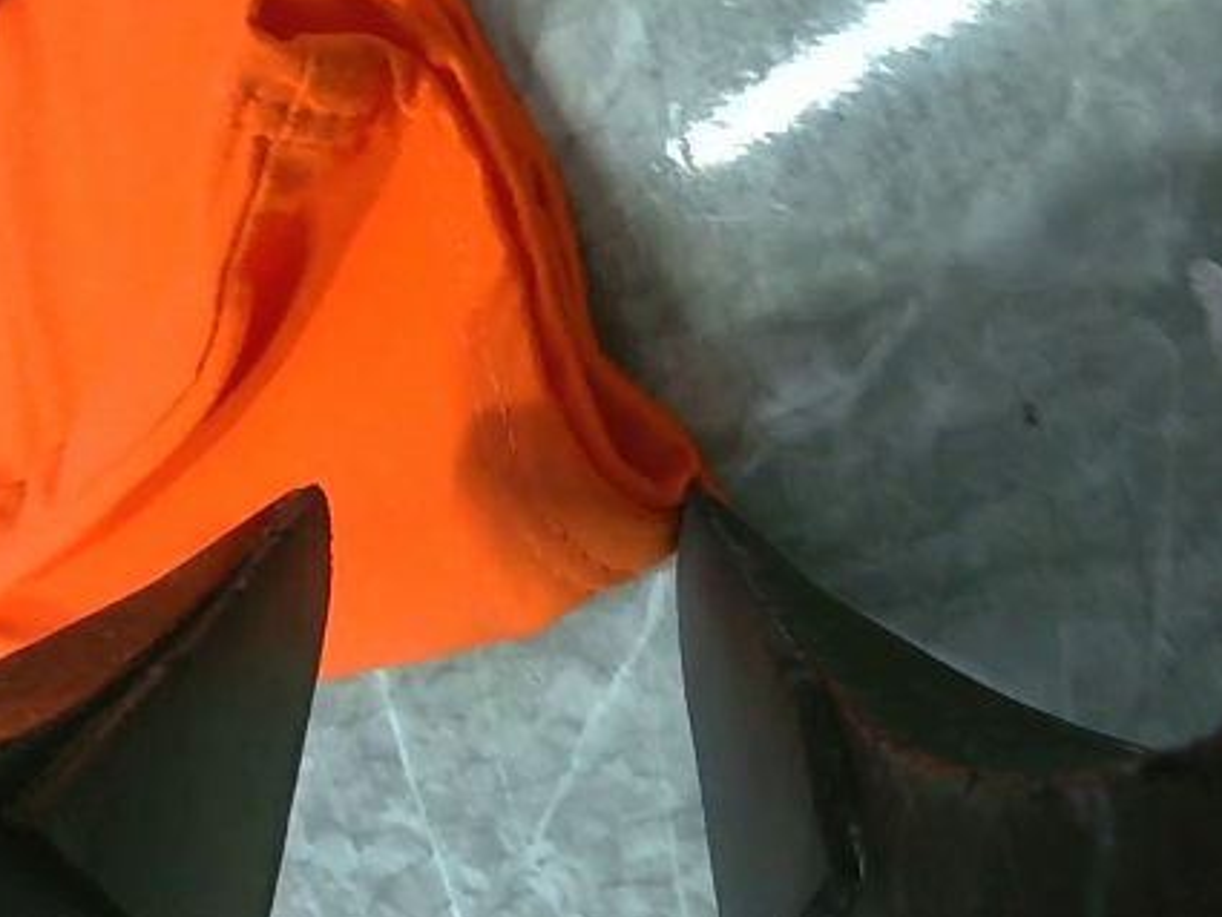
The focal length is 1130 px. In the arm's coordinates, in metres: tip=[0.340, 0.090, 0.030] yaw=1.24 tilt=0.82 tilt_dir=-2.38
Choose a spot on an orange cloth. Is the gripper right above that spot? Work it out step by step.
Orange cloth: at (271, 268)
Going straight down, the gripper lands at: (533, 498)
Offset right in the picture: about -0.052 m
Offset up in the picture: about 0.018 m
Picture right, in the arm's axes = (cos(yaw), sin(yaw)) = (cos(1.24), sin(1.24)) = (0.325, 0.946)
Picture up, in the arm's axes = (-sin(yaw), cos(yaw)) = (-0.946, 0.325)
Move = offset right * picture right + offset up * picture up = -0.052 * (0.325, 0.946) + 0.018 * (-0.946, 0.325) = (-0.034, -0.043) m
Target = tip + move = (0.340, 0.090) + (-0.034, -0.043) = (0.306, 0.047) m
Length of the move = sqrt((-0.034)^2 + (-0.043)^2) = 0.055 m
Lined up (within 0.02 m)? 0.055 >= 0.02, so no
